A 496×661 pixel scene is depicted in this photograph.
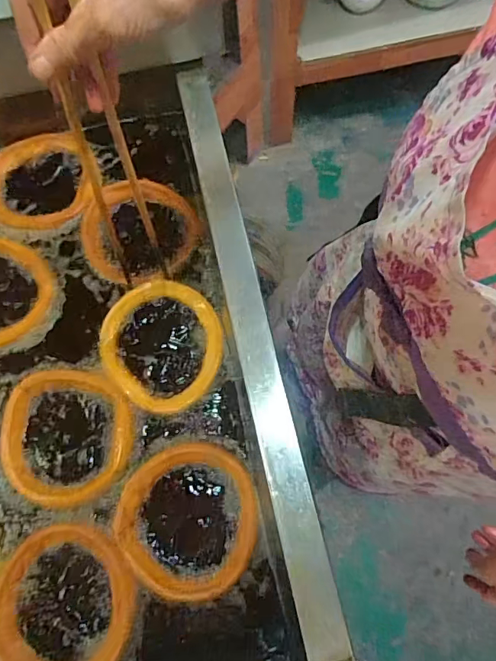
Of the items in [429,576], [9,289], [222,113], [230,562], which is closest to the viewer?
[230,562]

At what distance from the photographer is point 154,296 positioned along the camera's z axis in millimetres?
611

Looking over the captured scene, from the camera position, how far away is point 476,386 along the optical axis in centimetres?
22.8

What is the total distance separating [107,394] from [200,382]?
0.12 metres

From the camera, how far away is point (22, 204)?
0.69m

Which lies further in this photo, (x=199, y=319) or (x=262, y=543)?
(x=199, y=319)

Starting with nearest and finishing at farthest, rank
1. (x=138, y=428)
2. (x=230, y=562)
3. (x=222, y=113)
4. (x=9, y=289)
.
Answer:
(x=230, y=562) → (x=138, y=428) → (x=9, y=289) → (x=222, y=113)

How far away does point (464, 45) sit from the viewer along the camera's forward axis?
53.54 inches

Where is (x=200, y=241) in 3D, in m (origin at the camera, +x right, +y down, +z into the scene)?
(-0.067, -0.126, 0.649)

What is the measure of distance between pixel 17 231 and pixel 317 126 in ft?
4.08

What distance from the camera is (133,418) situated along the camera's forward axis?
22.38 inches

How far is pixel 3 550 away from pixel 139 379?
0.818ft

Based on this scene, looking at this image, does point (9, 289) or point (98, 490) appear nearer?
point (98, 490)

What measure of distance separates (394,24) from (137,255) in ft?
3.76

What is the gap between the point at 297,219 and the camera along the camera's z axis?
1.51 m

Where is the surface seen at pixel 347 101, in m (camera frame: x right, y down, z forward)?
(0.342, -0.787, 1.582)

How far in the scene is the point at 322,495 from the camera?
118.9 cm

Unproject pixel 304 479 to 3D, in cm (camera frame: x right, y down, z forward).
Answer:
(5.7, 15.2, 45.9)

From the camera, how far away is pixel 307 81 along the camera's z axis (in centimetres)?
140.3

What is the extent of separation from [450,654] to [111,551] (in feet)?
3.46

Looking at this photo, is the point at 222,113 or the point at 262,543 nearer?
the point at 262,543

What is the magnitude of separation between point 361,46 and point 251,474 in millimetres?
1283

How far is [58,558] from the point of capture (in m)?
0.52
